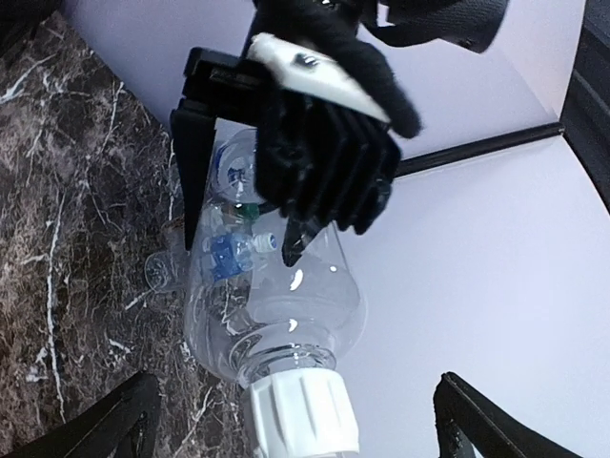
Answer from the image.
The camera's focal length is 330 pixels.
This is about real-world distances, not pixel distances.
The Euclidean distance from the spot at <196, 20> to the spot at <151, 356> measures 54.1 cm.
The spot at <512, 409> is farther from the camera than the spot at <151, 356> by 6.5 cm.
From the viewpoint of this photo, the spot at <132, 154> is 48.8 cm away.
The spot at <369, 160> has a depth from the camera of 6.8 cm.
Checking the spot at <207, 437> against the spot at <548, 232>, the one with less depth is the spot at <207, 437>.
